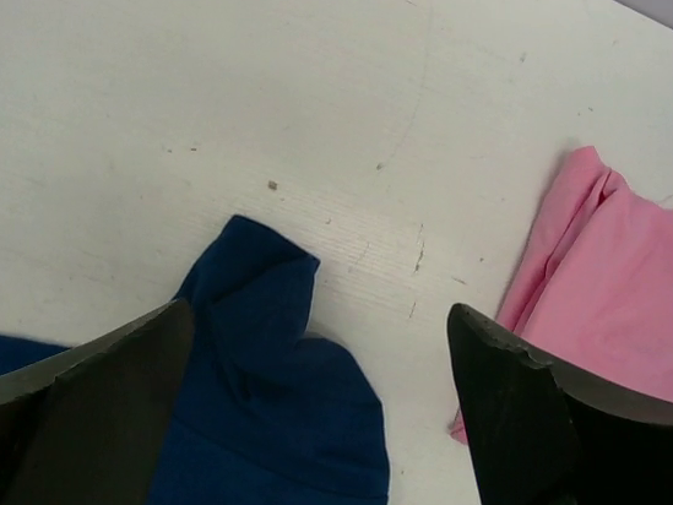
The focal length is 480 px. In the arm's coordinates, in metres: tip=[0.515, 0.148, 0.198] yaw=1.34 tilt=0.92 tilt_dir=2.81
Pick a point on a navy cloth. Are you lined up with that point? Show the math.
Navy cloth: at (273, 459)
Where the gripper would land if it went straight down: (297, 293)
Gap right in the picture ≈ -0.014 m
Gap up in the picture ≈ -0.108 m
Picture right, in the arm's axes = (cos(yaw), sin(yaw)) = (cos(1.34), sin(1.34)) = (0.229, 0.973)
Picture up, in the arm's axes = (-sin(yaw), cos(yaw)) = (-0.973, 0.229)
Move = gap right * picture right + gap up * picture up = -0.014 * (0.229, 0.973) + (-0.108) * (-0.973, 0.229) = (0.102, -0.038) m
Goal = tip + move = (0.515, 0.148) + (0.102, -0.038) = (0.617, 0.110) m
Length of the move = sqrt(0.102^2 + (-0.038)^2) = 0.109 m
Lined up (within 0.02 m)? 0.109 >= 0.02, so no
